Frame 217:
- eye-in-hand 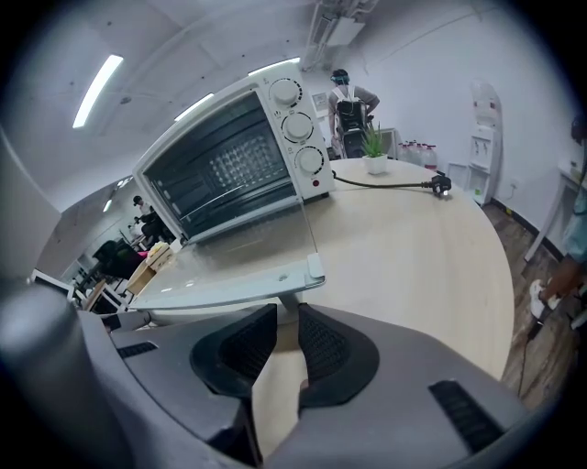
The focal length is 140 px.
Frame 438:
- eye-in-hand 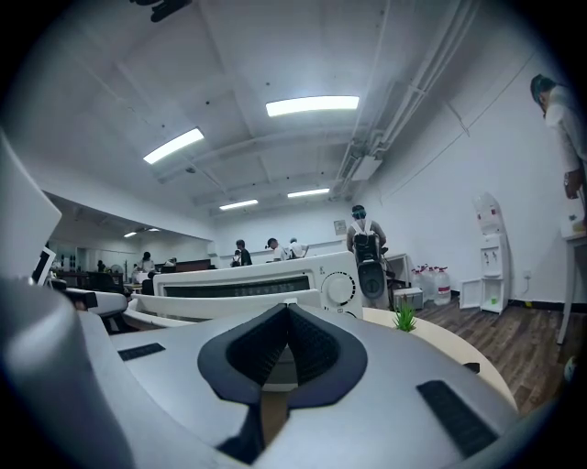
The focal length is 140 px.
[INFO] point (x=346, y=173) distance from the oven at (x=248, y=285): 3.798 m
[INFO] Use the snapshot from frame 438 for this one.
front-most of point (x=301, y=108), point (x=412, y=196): Point (x=301, y=108)
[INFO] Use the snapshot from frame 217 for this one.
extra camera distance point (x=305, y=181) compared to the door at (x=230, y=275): 0.047 m
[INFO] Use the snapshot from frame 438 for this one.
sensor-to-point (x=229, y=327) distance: 0.070 m
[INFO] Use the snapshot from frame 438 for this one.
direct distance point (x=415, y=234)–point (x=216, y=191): 5.207 m
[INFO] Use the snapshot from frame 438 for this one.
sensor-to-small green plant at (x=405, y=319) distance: 0.248 m
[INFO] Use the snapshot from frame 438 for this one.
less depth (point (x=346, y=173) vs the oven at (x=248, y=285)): The oven at (x=248, y=285)
